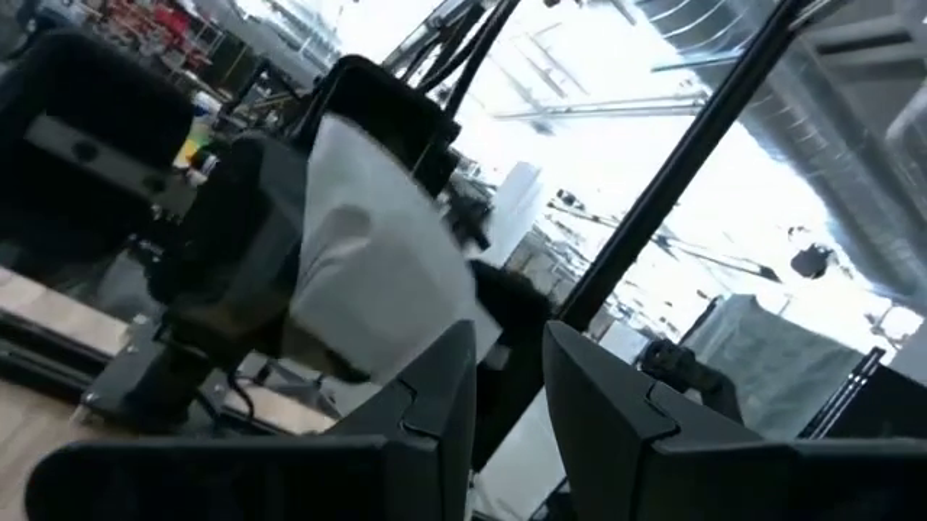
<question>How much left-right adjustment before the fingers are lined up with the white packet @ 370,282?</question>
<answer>Close to 29 mm left.</answer>
